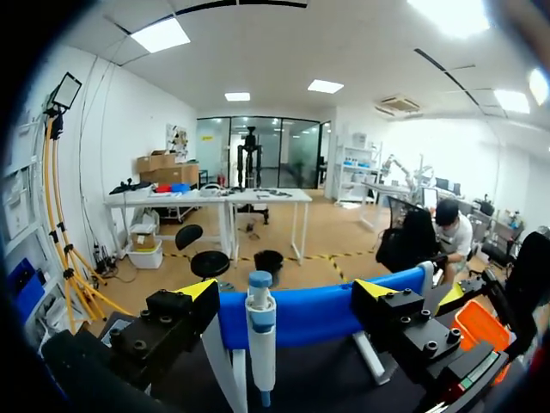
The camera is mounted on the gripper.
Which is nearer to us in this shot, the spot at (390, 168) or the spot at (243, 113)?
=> The spot at (390, 168)
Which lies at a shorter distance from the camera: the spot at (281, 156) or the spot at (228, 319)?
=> The spot at (228, 319)
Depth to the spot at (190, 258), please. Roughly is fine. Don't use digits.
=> Six feet
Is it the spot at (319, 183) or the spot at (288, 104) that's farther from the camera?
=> The spot at (319, 183)
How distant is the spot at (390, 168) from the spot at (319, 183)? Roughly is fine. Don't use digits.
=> Eleven feet
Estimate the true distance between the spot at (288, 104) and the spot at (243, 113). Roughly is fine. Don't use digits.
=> Five feet
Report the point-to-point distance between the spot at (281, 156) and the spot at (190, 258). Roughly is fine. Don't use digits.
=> Fifteen feet
